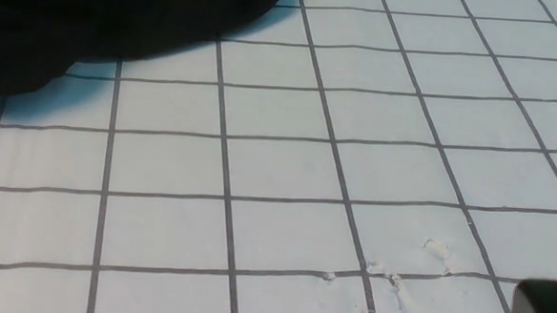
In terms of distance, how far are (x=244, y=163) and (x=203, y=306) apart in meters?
0.079

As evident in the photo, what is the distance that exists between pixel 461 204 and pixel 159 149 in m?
0.126

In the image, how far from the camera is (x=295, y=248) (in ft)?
1.058

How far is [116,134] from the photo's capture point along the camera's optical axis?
359 millimetres

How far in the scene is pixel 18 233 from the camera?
309mm

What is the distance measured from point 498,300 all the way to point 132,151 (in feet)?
0.506

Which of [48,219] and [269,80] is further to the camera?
[269,80]

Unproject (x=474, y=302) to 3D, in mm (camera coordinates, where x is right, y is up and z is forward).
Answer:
(71, -53, 317)

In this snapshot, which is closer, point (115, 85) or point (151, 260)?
point (151, 260)

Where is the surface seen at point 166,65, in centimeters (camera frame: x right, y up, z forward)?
(-5.3, 4.3, 40.3)

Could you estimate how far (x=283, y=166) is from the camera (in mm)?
358

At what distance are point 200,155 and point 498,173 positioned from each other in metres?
0.128

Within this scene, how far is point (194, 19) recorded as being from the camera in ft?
1.380

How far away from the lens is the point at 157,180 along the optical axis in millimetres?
341

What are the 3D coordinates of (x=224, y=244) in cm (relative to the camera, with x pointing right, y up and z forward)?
(-2.0, -3.3, 31.9)

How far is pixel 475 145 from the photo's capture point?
1.267 ft

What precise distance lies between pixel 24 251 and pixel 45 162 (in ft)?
0.158

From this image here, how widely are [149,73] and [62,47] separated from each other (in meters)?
0.049

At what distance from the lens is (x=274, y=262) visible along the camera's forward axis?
1.033 feet

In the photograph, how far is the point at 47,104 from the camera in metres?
0.369
